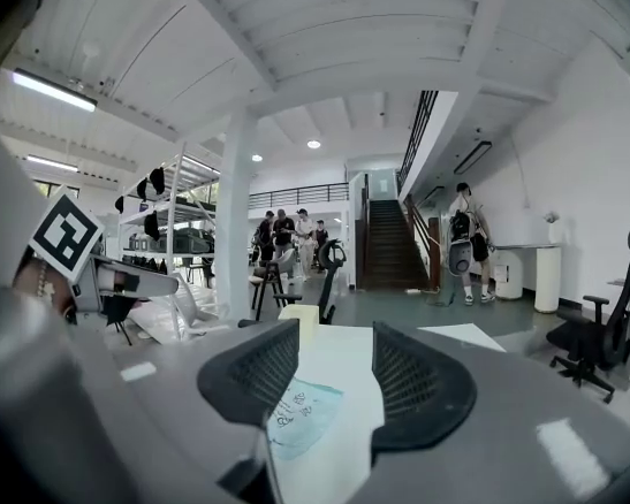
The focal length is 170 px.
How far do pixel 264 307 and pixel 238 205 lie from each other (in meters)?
1.378

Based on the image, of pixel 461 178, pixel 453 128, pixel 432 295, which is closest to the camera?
pixel 453 128

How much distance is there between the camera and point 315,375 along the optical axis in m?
0.389

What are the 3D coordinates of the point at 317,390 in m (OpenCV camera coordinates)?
(-0.003, 0.297, 0.322)

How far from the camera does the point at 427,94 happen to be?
73.46 inches

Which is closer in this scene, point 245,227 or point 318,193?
point 245,227

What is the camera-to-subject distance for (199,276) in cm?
381.5

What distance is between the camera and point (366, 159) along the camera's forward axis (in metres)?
5.505

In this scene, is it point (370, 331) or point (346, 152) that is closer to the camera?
point (370, 331)

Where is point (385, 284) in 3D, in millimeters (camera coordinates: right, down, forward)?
(1320, 644, 3106)

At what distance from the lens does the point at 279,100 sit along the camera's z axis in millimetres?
1421

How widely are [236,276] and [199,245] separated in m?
0.442

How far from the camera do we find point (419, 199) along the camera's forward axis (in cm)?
420.2

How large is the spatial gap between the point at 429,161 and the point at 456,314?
251.3 centimetres

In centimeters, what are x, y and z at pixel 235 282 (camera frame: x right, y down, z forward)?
(-74.9, 29.1, 158.9)

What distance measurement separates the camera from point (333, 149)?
5.721m

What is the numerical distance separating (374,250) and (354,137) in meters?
4.415

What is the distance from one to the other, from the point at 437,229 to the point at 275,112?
9.641 feet

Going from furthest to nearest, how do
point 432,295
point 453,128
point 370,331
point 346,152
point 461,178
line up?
point 346,152
point 461,178
point 432,295
point 453,128
point 370,331

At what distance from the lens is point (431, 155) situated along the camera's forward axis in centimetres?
220.1

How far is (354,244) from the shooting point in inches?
118.75

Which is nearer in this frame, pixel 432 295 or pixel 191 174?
pixel 191 174

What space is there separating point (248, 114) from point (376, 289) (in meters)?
3.248
